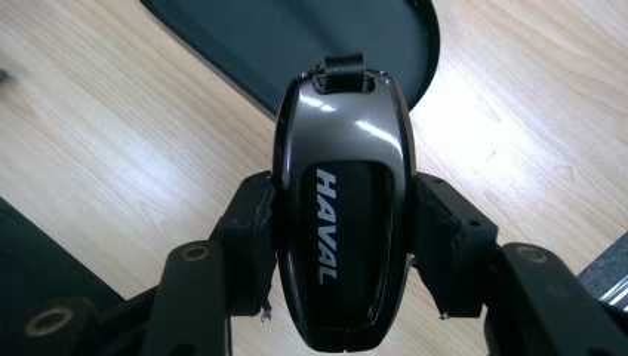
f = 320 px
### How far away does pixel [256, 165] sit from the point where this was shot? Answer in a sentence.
The depth at pixel [256, 165] is 31.2 cm.

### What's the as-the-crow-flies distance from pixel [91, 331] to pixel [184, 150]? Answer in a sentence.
Taking depth into account, pixel [91, 331] and pixel [184, 150] are 28.2 cm apart.

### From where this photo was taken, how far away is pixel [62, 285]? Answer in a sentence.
The depth of pixel [62, 285] is 35.1 cm.

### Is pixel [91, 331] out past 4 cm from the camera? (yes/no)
yes

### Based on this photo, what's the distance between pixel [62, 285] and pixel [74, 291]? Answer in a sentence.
A straight line from pixel [62, 285] to pixel [74, 291] would be 1.5 cm long.

